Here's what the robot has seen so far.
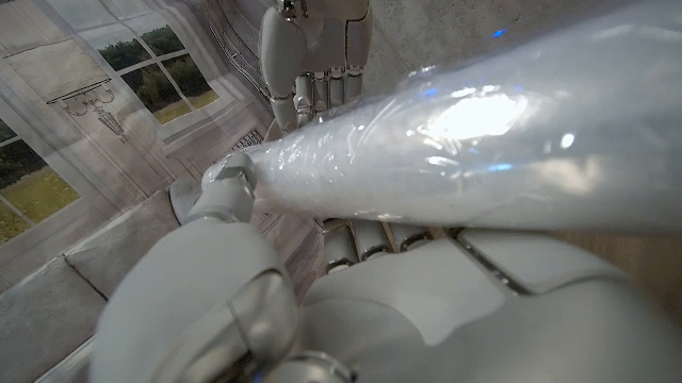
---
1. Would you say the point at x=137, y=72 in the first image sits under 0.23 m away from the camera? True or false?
false
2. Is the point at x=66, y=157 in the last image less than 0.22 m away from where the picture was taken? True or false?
false
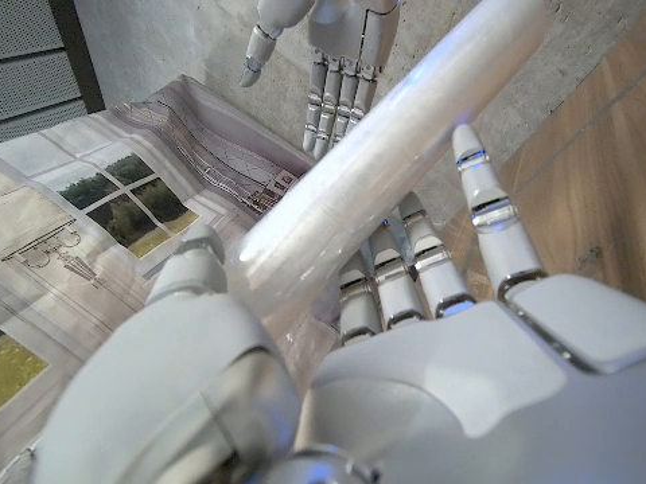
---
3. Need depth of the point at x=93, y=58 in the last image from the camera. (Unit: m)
1.374
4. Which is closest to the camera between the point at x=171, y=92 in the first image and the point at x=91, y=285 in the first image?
point at x=91, y=285 in the first image
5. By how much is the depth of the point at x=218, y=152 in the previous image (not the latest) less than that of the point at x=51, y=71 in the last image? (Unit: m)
0.698
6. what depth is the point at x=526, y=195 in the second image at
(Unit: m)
0.436
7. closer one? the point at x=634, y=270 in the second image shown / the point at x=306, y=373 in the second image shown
point at x=634, y=270 in the second image shown
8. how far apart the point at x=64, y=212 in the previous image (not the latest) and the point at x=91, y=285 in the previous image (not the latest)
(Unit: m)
0.135
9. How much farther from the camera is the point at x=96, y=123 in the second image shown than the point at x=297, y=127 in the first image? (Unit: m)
0.506
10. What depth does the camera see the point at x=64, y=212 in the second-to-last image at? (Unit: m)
0.441
